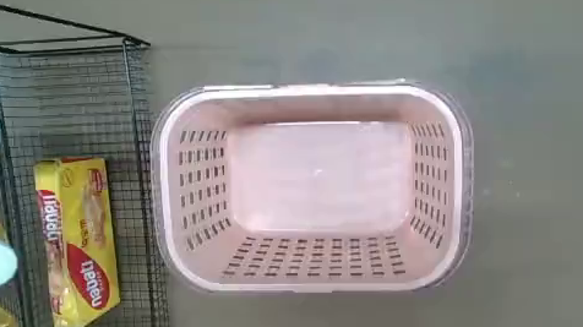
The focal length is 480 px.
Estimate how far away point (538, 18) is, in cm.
56.9
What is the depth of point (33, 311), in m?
0.652
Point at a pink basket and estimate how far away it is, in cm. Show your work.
Location: (310, 273)
Opposite edges: (152, 190), (472, 185)
Span in the image = √((472 − 152)² + (190 − 185)²) = 320 px
Real span ≈ 29.9 cm
Depth = focal length × real span / span in the image = 480 × 29.9 / 320 = 44.9 cm
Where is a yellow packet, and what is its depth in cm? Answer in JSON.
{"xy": [75, 249], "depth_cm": 56.4}
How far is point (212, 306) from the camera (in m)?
0.649
